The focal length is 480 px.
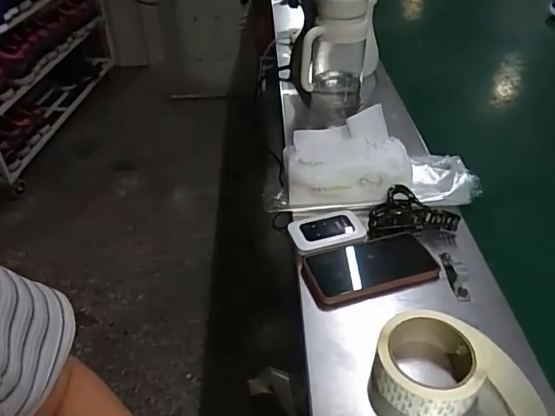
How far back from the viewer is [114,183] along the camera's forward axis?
1.998 m

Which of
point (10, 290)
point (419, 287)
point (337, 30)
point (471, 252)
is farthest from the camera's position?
point (337, 30)

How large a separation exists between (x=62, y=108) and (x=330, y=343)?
2048 millimetres

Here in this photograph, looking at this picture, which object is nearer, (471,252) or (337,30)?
(471,252)

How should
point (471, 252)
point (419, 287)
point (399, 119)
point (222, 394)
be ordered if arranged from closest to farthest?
point (419, 287) → point (471, 252) → point (399, 119) → point (222, 394)

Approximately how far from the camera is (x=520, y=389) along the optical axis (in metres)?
0.463

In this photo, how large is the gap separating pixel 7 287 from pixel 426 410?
379 mm

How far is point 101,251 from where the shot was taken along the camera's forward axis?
1.708 metres

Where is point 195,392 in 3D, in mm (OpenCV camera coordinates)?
(-215, 482, 1251)

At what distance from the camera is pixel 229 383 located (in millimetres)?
1257

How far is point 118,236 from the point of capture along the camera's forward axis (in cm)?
178.3

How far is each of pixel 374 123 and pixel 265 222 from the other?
1.127m

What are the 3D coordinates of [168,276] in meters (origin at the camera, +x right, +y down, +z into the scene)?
(-0.361, 0.225, 1.575)

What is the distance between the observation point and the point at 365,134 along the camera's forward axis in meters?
0.688

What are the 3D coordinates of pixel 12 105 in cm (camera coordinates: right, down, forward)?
(-107.8, -41.6, 190.3)

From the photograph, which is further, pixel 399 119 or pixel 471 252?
pixel 399 119

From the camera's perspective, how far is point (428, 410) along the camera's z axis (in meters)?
0.461

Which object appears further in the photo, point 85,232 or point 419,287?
point 85,232

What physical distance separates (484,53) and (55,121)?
170.3cm

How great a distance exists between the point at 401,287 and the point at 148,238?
4.304 ft

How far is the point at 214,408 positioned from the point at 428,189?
0.816m

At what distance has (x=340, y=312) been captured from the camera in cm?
59.3

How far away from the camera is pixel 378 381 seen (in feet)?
1.595
